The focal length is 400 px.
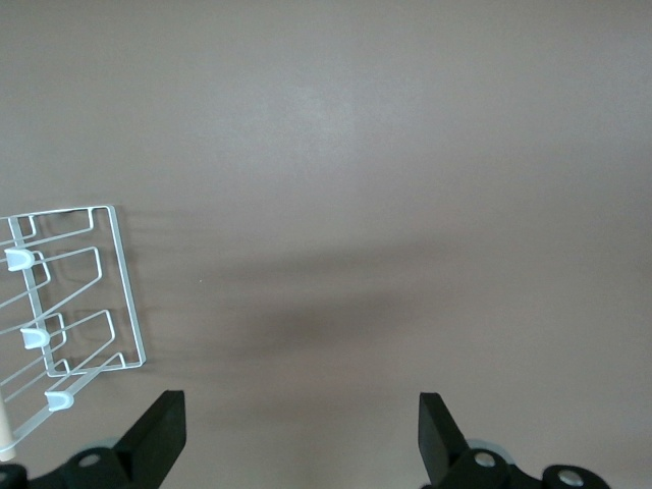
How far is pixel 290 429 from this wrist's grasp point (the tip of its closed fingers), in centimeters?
47.4

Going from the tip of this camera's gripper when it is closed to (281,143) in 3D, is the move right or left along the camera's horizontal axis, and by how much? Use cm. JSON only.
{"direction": "left", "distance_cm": 5.1}

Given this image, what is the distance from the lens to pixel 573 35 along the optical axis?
1.603ft

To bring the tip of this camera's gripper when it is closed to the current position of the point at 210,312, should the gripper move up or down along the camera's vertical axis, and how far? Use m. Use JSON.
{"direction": "down", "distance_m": 0.026}

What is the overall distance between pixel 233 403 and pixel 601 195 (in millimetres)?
592

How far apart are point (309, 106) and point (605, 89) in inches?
14.98

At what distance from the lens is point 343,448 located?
0.595m

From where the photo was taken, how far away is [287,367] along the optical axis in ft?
1.864

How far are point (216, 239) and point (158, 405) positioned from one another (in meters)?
0.413

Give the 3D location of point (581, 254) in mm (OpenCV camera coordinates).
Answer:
(350, 7, 544)

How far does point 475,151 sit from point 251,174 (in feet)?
0.965

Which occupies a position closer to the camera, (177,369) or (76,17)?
(76,17)

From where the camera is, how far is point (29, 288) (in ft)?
1.739

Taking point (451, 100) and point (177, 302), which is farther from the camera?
point (177, 302)

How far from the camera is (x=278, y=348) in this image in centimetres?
56.2

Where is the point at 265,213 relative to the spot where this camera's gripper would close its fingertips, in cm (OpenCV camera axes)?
(-7.4, -10.9, 36.1)

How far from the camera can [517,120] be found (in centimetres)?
50.7

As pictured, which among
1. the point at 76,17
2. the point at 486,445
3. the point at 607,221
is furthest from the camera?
the point at 486,445

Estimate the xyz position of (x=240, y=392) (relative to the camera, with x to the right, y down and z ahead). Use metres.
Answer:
(-0.129, 0.210, 0.574)

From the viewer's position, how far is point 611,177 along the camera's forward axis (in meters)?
0.524

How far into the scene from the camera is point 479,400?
1.917 feet

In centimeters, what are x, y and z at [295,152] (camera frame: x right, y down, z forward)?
(-4.3, -12.5, 51.0)

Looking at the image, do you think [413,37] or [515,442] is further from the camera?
[515,442]

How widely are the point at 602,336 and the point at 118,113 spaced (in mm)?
732

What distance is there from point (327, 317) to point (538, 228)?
0.314 metres

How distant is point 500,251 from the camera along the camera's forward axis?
1.773ft

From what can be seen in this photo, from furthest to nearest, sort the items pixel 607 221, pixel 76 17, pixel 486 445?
pixel 486 445, pixel 607 221, pixel 76 17
